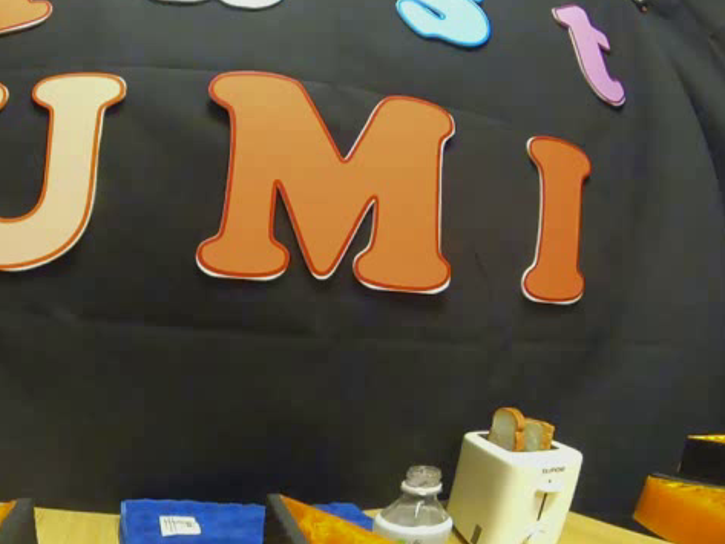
The camera sees the point at (x=227, y=278) at a depth of 0.609 meters.
The distance of the point at (x=478, y=437) from the point at (x=546, y=385) is about 0.156 meters.
The camera is separated from the point at (x=423, y=374) by 0.687 meters.
Straight-line distance, the point at (x=190, y=262) to the point at (x=541, y=236): 0.526 meters.
The camera depth at the point at (x=190, y=262) is 0.595 meters.
Looking through the camera, the point at (x=541, y=236) is about 0.734 meters away.
